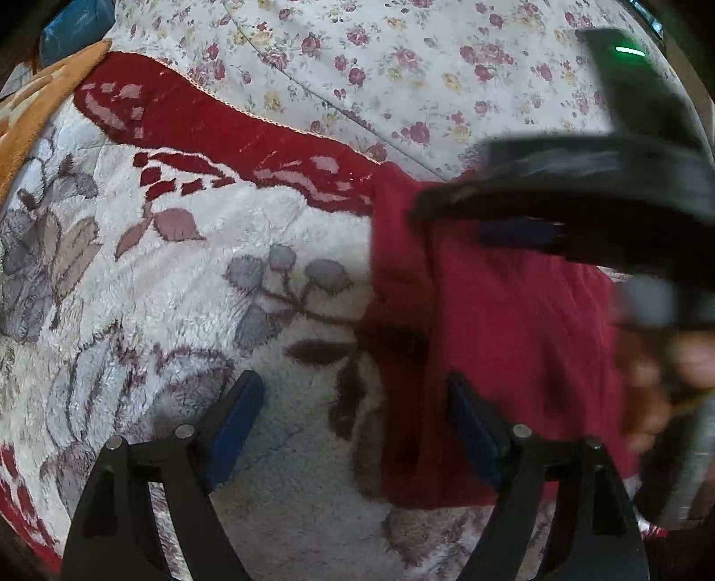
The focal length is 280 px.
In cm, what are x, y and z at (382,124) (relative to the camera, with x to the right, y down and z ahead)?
(3.2, -19.3, 25.8)

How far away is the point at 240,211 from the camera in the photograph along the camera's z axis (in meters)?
0.17

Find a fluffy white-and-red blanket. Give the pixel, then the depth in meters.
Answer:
(201, 291), 0.127 meters

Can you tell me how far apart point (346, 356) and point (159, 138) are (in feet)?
0.90

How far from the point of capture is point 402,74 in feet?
0.73

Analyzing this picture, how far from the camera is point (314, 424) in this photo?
11.2cm

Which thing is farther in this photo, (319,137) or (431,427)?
(319,137)

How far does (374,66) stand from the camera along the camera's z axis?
0.22 metres

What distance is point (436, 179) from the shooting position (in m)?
0.29

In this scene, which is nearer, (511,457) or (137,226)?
(511,457)

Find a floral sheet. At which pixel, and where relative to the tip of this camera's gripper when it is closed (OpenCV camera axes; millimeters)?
(402, 67), offset (55, -291, 88)

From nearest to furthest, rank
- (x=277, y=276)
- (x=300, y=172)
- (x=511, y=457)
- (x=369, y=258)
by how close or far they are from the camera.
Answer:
(x=511, y=457) < (x=277, y=276) < (x=369, y=258) < (x=300, y=172)

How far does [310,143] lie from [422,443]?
0.28m

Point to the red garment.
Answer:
(514, 358)

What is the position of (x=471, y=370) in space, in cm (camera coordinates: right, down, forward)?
(5.7, 3.4, 12.1)

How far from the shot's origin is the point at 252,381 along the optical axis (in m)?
0.10

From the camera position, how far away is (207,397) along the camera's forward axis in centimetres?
10.1

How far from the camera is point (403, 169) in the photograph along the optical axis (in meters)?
0.29

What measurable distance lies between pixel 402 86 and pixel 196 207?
0.800ft

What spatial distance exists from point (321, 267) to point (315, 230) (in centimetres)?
3.3
